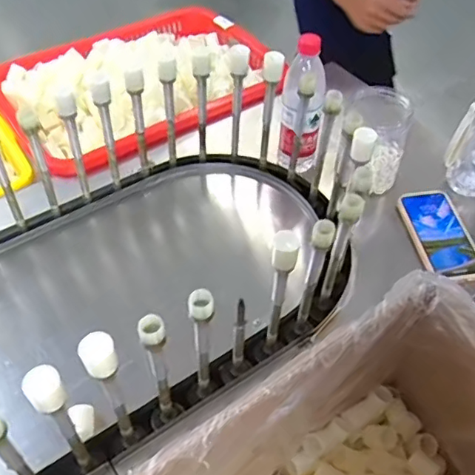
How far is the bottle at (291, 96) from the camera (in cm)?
81.7
